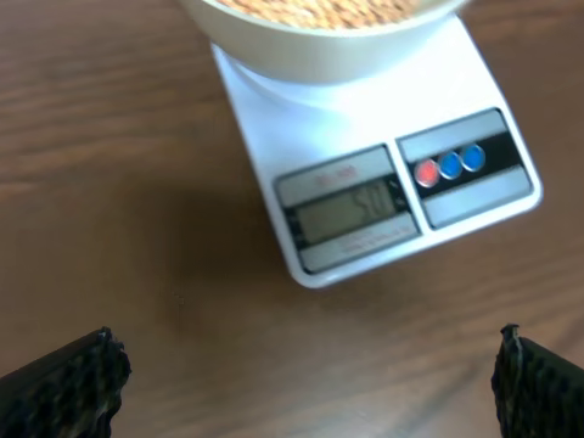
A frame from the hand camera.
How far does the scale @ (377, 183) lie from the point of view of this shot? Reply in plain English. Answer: 21.7 centimetres, roughly.
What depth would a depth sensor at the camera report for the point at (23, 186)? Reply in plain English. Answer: Maybe 23.7 centimetres.
